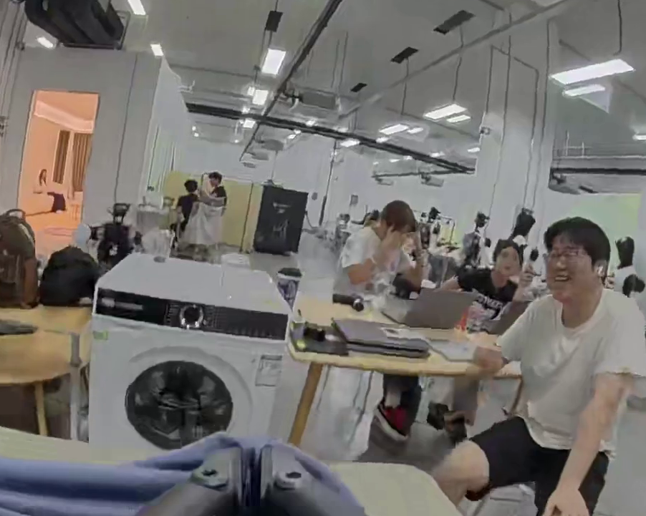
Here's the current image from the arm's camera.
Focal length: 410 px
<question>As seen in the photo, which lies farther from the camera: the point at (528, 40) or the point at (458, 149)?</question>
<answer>point at (458, 149)</answer>
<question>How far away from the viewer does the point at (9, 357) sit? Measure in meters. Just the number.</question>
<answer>1.19</answer>
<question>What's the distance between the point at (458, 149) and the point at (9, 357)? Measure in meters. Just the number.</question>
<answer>7.78</answer>
